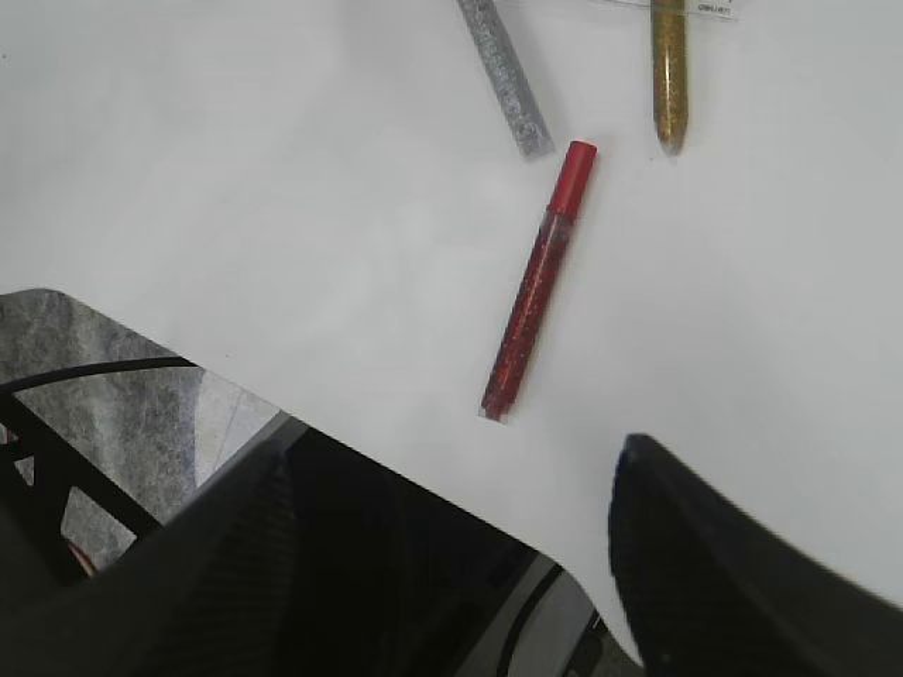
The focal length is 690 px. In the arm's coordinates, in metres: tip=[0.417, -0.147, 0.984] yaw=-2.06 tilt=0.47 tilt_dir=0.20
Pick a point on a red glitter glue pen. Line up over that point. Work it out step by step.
Red glitter glue pen: at (556, 229)
Spot straight below the gripper: (575, 336)
Gap right in the image ≈ -0.007 m
Gap up in the image ≈ 0.048 m
Image right, in the arm's axes = (cos(yaw), sin(yaw)) = (cos(-2.06), sin(-2.06)) = (-0.470, -0.883)
Image up, in the arm's axes = (-sin(yaw), cos(yaw)) = (0.883, -0.470)
Move = gap right * image right + gap up * image up = -0.007 * (-0.470, -0.883) + 0.048 * (0.883, -0.470) = (0.046, -0.016) m
Target = tip + move = (0.417, -0.147) + (0.046, -0.016) = (0.463, -0.163) m
Length of the move = sqrt(0.046^2 + (-0.016)^2) = 0.049 m
Lined up before moving (within 0.02 m)? 0.049 >= 0.02, so no
